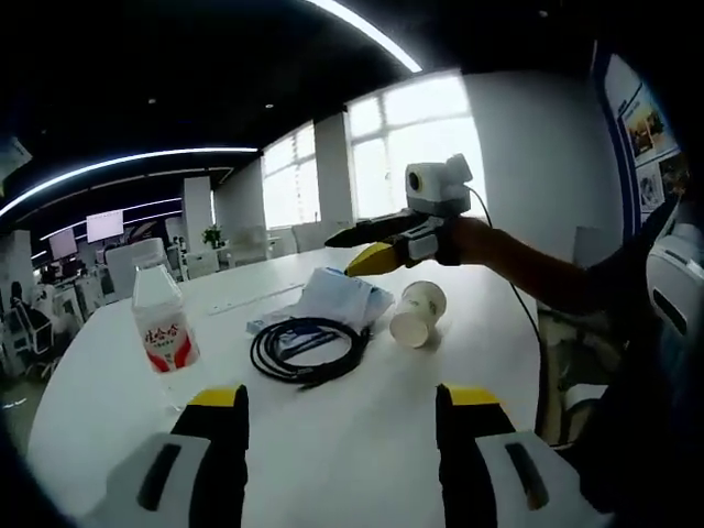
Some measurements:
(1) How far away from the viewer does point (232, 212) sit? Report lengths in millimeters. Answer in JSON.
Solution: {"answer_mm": 5866}
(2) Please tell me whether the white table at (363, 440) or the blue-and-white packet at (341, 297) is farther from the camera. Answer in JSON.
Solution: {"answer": "blue-and-white packet"}
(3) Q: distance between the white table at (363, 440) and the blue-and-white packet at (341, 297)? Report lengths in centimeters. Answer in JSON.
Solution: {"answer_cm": 24.7}
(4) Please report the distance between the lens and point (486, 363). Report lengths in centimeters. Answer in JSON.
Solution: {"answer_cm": 23.0}
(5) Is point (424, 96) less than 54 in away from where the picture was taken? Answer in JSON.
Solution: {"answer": false}
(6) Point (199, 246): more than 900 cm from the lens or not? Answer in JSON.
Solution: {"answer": false}
